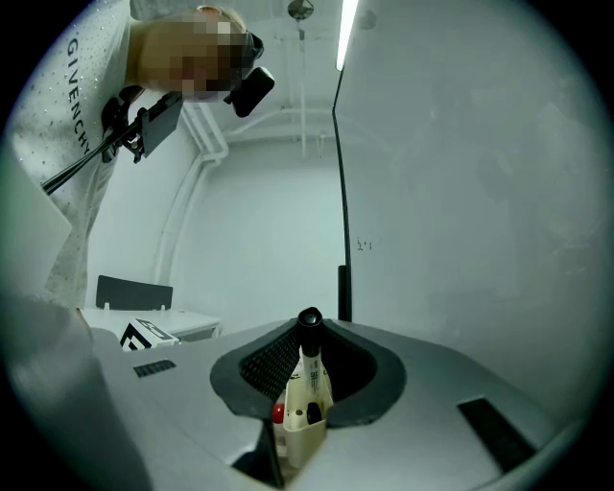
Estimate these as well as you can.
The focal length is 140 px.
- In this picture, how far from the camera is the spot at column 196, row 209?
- 175.6 cm.
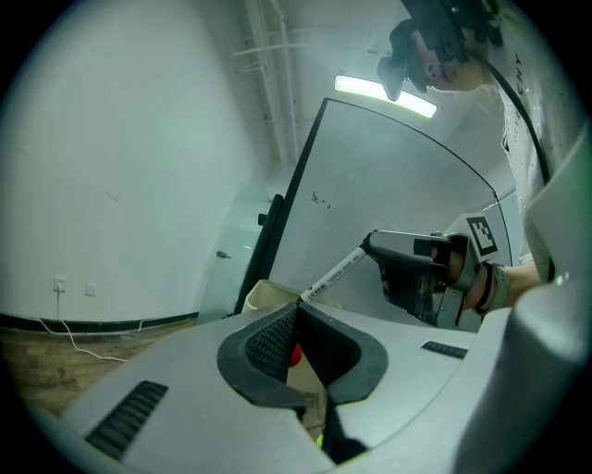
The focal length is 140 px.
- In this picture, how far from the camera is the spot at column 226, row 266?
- 206.0 cm.
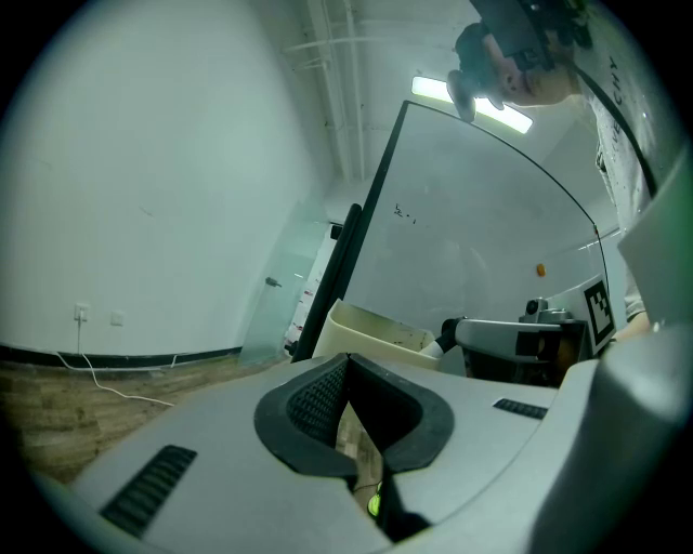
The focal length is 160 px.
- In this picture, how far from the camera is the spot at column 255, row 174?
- 130.8 cm.
